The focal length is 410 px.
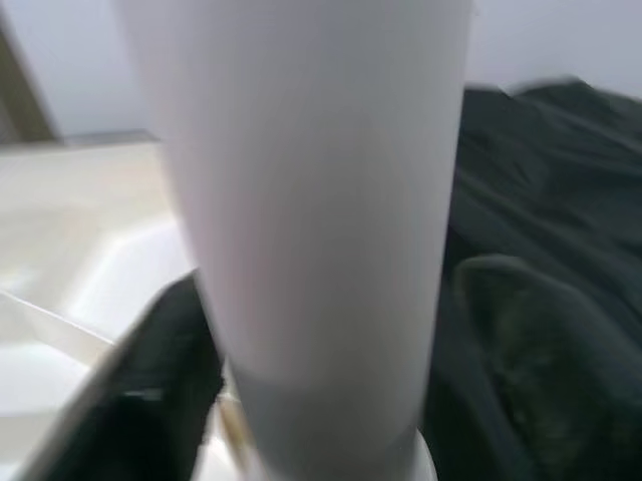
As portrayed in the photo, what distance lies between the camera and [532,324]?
0.235 feet

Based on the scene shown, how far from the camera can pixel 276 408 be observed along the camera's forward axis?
64mm

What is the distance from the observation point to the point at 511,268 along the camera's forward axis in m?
0.080

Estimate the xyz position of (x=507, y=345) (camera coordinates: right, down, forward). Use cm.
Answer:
(3.4, 2.0, 7.4)

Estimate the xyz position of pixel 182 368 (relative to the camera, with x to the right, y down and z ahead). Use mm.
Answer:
(-21, 20, 62)

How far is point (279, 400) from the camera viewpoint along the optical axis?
6.3 centimetres

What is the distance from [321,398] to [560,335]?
0.134 feet

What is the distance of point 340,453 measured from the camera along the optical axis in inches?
2.60

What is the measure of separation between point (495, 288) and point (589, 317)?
0.017 m

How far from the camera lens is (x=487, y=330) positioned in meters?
0.078

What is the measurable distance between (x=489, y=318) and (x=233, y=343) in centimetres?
4.9

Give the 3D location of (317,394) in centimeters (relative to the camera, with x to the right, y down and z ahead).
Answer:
(-0.1, 2.4, 6.0)

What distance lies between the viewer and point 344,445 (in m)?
0.065

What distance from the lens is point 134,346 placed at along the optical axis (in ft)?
0.209

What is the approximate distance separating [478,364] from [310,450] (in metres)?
0.033

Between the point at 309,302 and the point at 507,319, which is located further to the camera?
the point at 507,319

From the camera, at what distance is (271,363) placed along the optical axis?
0.060 metres

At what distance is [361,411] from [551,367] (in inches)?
1.27
